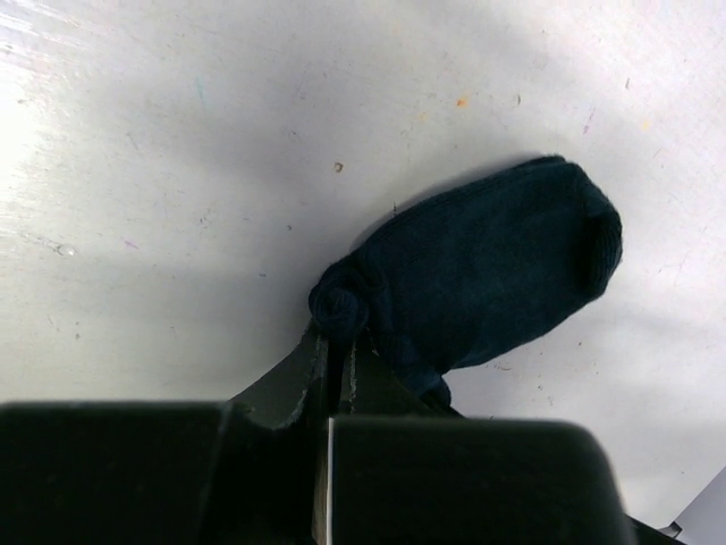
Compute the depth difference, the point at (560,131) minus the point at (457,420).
Estimated 4.9 inches.

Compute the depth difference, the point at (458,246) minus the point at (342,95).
Estimated 1.5 inches.

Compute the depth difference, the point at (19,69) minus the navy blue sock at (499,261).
Estimated -3.1 inches.

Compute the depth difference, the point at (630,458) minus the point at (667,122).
Estimated 7.1 inches.

